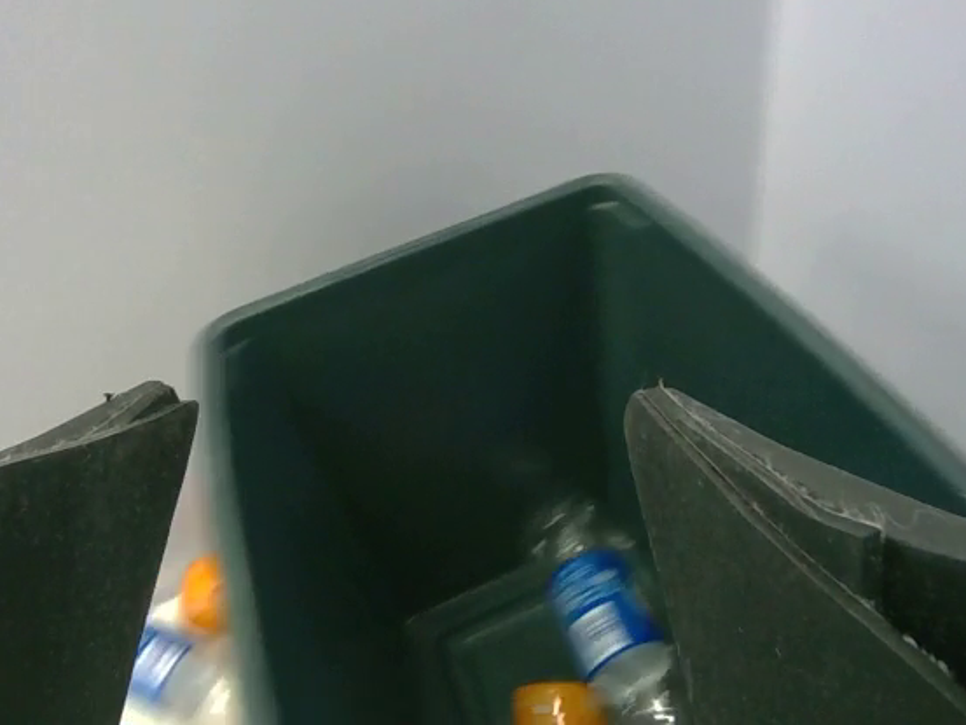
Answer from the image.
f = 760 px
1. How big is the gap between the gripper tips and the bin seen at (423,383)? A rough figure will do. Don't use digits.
fourteen inches
